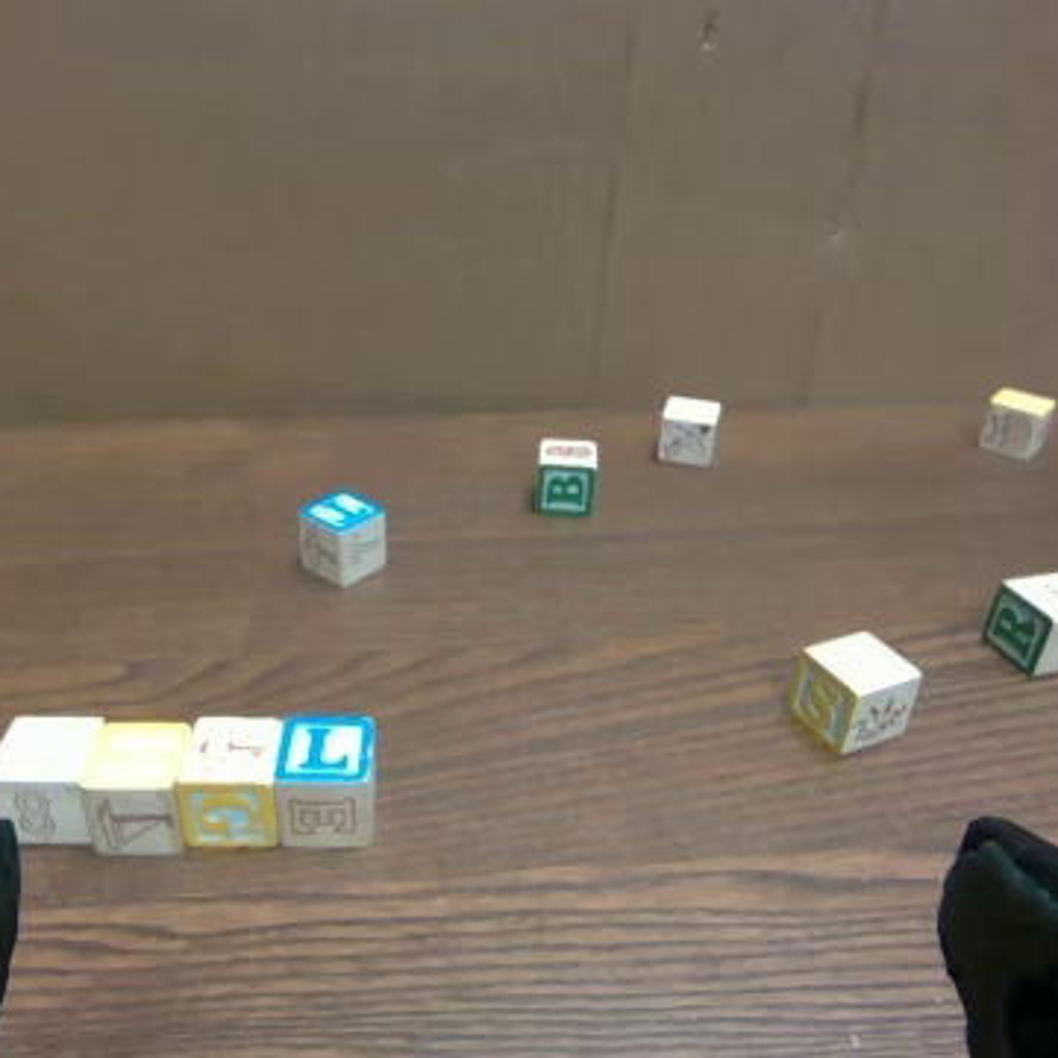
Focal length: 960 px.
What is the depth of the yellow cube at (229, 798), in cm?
30.5
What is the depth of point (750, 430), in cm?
59.6
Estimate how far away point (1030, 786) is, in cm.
33.3
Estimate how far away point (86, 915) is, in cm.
28.6
